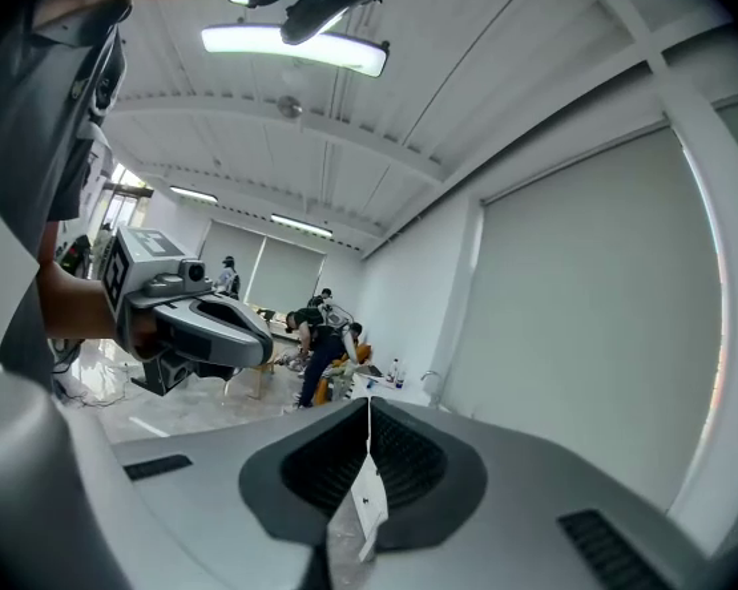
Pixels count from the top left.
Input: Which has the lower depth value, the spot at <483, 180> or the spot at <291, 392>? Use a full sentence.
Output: From the camera's viewpoint, the closer of the spot at <483, 180> and the spot at <291, 392> is the spot at <483, 180>.
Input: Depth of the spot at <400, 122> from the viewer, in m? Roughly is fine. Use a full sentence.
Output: The spot at <400, 122> has a depth from the camera of 1.4 m.
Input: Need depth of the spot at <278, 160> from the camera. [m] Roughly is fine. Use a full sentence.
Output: The photo places the spot at <278, 160> at a depth of 2.3 m.
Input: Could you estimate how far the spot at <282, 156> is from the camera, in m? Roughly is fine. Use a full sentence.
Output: From where the picture was taken, the spot at <282, 156> is about 2.2 m away.
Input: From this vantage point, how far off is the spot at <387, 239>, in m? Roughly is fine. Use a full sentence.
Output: The z-distance from the camera to the spot at <387, 239> is 3.7 m.
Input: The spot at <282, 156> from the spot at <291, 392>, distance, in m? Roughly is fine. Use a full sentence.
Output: The spot at <291, 392> lies at a distance from the spot at <282, 156> of about 3.1 m.
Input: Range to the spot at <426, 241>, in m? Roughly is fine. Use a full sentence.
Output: From the lens, the spot at <426, 241> is about 2.3 m away.
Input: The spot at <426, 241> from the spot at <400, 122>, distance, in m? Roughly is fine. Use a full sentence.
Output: distance from the spot at <426, 241> to the spot at <400, 122> is roughly 1.3 m
